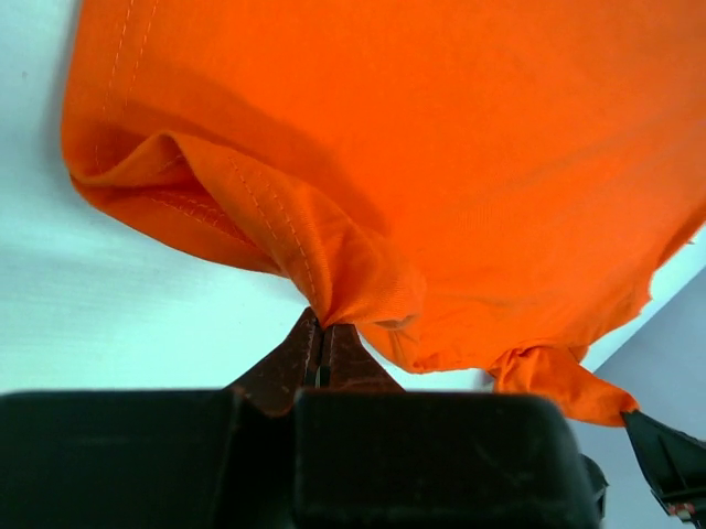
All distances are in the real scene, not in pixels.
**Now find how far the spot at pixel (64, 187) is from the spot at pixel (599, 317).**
I'd say 53.0 centimetres.

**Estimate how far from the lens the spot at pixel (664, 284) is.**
Close to 60.5 centimetres.

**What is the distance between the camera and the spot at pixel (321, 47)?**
I'd say 15.3 centimetres.

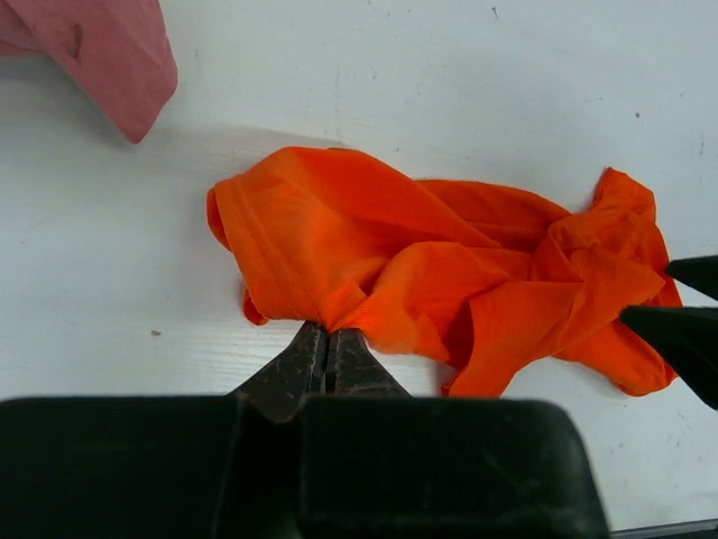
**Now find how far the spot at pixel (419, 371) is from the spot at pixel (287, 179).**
I'd say 22.2 centimetres.

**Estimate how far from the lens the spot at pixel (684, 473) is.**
Close to 56.0 centimetres.

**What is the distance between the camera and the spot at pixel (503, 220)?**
I'd say 42.1 centimetres.

